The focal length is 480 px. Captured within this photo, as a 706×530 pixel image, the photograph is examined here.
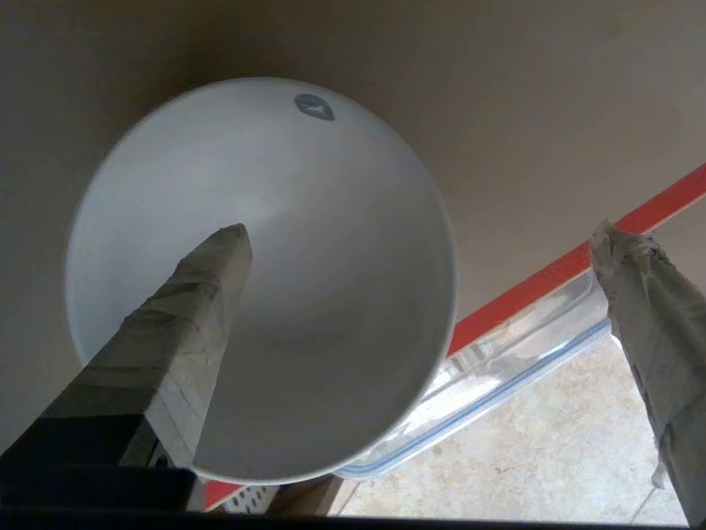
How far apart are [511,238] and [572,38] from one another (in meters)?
0.09

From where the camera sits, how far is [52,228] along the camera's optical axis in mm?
224

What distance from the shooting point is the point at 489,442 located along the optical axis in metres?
0.66

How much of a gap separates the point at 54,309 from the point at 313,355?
0.14m

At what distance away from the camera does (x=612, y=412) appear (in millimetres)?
630

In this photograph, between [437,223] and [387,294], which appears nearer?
[437,223]

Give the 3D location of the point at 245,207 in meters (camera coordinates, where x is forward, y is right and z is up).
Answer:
(0.177, -0.039, 0.021)

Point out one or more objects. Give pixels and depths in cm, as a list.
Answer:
- empty dish (326, 220): 17.1 cm

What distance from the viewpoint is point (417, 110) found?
0.20 m

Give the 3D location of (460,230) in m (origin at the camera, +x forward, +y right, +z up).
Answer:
(0.193, 0.045, 0.014)

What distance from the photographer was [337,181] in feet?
0.53

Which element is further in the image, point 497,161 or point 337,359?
point 497,161

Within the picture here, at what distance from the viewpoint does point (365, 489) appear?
0.70 metres

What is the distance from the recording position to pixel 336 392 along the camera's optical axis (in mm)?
151

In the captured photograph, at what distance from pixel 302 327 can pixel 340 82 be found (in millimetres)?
106

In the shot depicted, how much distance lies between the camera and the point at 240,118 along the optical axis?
150 millimetres

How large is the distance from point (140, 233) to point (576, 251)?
6.33 inches

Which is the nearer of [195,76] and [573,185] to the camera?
[573,185]
